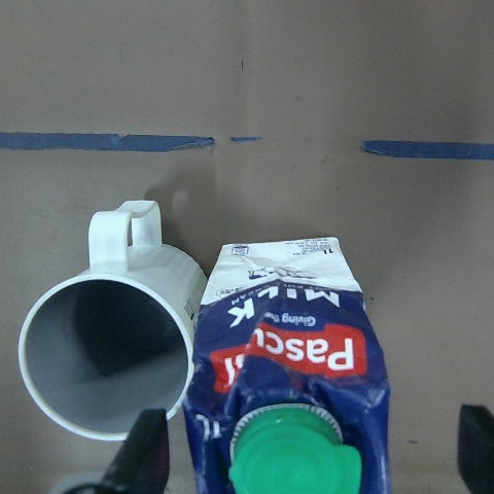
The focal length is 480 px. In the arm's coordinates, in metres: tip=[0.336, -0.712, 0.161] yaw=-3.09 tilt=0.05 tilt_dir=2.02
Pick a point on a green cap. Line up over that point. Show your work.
Green cap: at (287, 448)
Spot straight below the gripper: (310, 420)
Error right in the picture ≈ -0.009 m
Error up in the picture ≈ 0.012 m, after correcting for the viewing angle (in raw pixels, the point is below the landing spot)
Picture right, in the arm's axes = (cos(yaw), sin(yaw)) = (cos(-3.09), sin(-3.09)) = (-0.999, -0.052)
Picture up, in the arm's axes = (-sin(yaw), cos(yaw)) = (0.052, -0.999)
Move = error right × picture right + error up × picture up = -0.009 × (-0.999, -0.052) + 0.012 × (0.052, -0.999) = (0.010, -0.012) m
Goal = tip + move = (0.336, -0.712) + (0.010, -0.012) = (0.346, -0.724) m
Distance to move = √(0.010² + (-0.012)²) = 0.016 m
Lined up to begin with (within 0.02 m)? 0.016 < 0.02, so yes
